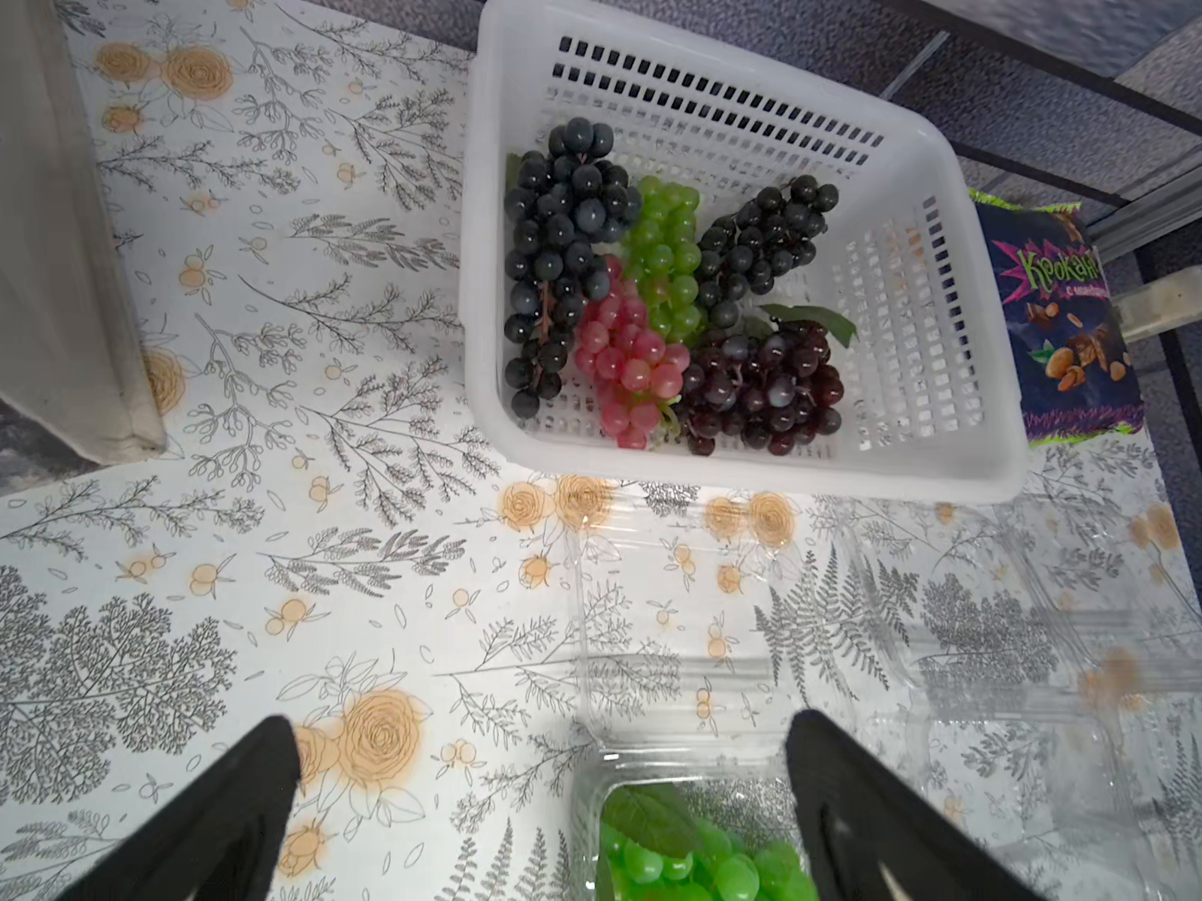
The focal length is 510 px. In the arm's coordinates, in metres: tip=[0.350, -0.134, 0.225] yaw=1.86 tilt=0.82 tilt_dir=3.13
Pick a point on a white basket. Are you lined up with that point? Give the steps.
White basket: at (720, 120)
Spot straight below the gripper: (425, 656)
Gap right in the picture ≈ 0.171 m
Gap up in the picture ≈ 0.325 m
Picture right, in the arm's axes = (cos(yaw), sin(yaw)) = (cos(1.86), sin(1.86)) = (-0.285, 0.958)
Picture up, in the arm's axes = (-sin(yaw), cos(yaw)) = (-0.958, -0.285)
Move = gap right * picture right + gap up * picture up = 0.171 * (-0.285, 0.958) + 0.325 * (-0.958, -0.285) = (-0.360, 0.071) m
Goal = tip + move = (0.350, -0.134) + (-0.360, 0.071) = (-0.010, -0.063) m
Distance to move = sqrt((-0.360)^2 + 0.071^2) = 0.367 m
Lined up (within 0.02 m)? 0.367 >= 0.02, so no
